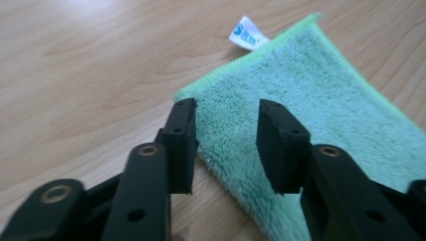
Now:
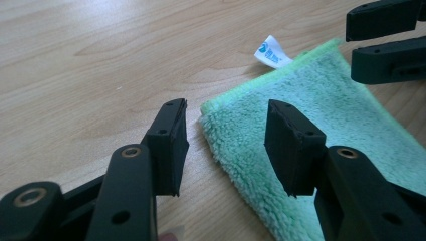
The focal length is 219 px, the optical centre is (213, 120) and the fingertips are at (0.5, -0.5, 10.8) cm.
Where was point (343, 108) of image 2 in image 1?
[324, 86]
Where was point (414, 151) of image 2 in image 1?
[399, 123]
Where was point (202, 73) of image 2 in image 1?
[177, 62]
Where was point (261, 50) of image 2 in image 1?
[236, 33]
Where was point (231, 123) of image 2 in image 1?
[204, 111]
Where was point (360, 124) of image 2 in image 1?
[343, 100]
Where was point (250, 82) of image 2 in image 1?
[224, 67]
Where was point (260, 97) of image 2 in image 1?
[234, 82]
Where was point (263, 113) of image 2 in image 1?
[237, 98]
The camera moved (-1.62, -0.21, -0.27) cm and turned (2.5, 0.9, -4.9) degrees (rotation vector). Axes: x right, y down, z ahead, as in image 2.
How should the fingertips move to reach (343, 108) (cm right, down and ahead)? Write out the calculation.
In image 1: (324, 86)
Lens distortion: small
Without the rotation = (324, 86) rotated by (-2.5, -0.9, 4.9) degrees = (321, 105)
Shift in x = 321 − 343 = -22 px
Pixels from centre = 321 − 213 = 108 px
Depth = (focal length × move right − pixels from centre × move ahead) / shift = (219 × (-1.62) − 108 × (-0.27)) / (-22) = (-354.78 − (-29.16)) / (-22) = -325.62 / (-22) = 14.8 cm
Right of the camera = (x − centre x) × depth / focal length = (343 − 213) × 14.8 / 219 = 8.8 cm
Down from the camera = (y − centre y) × depth / focal length = (108 − 120) × 14.8 / 219 = -0.8 cm
Offset = (right, down, depth) − fingertips = (8.8, -0.8, 14.8) − (0.5, -0.5, 10.8) = (8.3, -0.3, 4.0) cm
Would closing now pinch that exact spot? no
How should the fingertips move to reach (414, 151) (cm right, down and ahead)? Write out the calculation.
In image 1: (399, 123)
Lens distortion: small
Without the rotation = (399, 123) rotated by (-2.5, -0.9, 4.9) degrees = (392, 148)
Shift in x = 392 − 414 = -22 px
Pixels from centre = 392 − 213 = 179 px
Depth = (focal length × move right − pixels from centre × move ahead) / shift = (219 × (-1.62) − 179 × (-0.27)) / (-22) = (-354.78 − (-48.33)) / (-22) = -306.45 / (-22) = 13.9 cm
Right of the camera ≈ 12.9 cm
Down from the camera ≈ 2.0 cm
Offset = (right, down, depth) − fingertips = (12.9, 2.0, 13.9) − (0.5, -0.5, 10.8) = (12.4, 2.5, 3.1) cm
Would closing now pinch that exact spot? no
